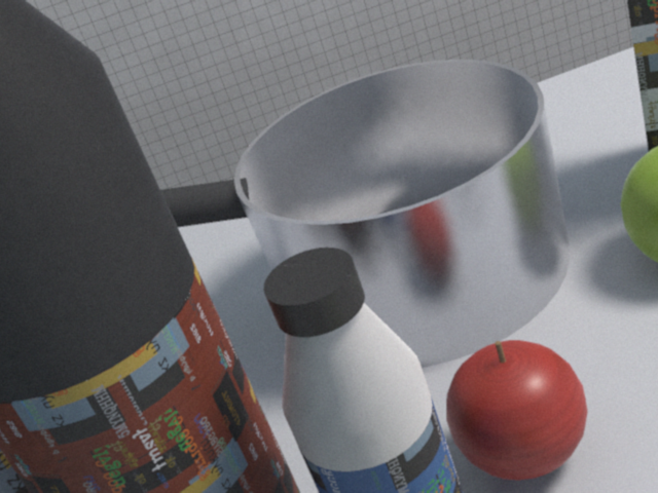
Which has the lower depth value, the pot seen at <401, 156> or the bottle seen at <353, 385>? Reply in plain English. Checking the pot seen at <401, 156> against the bottle seen at <353, 385>, the one with less depth is the bottle.
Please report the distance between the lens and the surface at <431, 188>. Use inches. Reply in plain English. From the look of it, the surface at <431, 188> is 24.5 inches from the camera.
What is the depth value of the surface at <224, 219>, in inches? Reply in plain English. The range from the camera to the surface at <224, 219> is 20.6 inches.
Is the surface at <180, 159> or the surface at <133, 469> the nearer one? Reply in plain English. In the comparison between the surface at <180, 159> and the surface at <133, 469>, the closer to the camera is the surface at <133, 469>.
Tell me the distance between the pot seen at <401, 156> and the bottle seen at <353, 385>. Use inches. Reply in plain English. Going straight from the pot seen at <401, 156> to the bottle seen at <353, 385> covers 12.7 inches.
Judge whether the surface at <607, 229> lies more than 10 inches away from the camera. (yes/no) Yes.
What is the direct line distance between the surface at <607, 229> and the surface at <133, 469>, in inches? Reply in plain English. The 3D distance between the surface at <607, 229> and the surface at <133, 469> comes to 13.0 inches.
